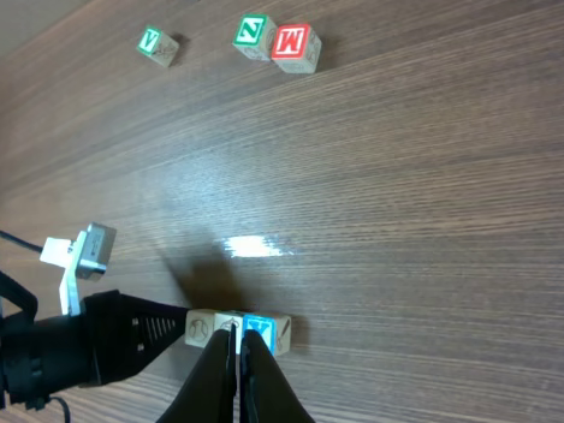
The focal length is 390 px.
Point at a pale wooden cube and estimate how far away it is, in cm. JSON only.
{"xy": [255, 34], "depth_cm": 35.5}
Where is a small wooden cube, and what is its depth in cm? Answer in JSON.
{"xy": [297, 42], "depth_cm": 33.0}
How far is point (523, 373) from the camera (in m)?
0.240
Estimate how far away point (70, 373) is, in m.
0.282
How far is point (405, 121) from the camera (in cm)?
30.1
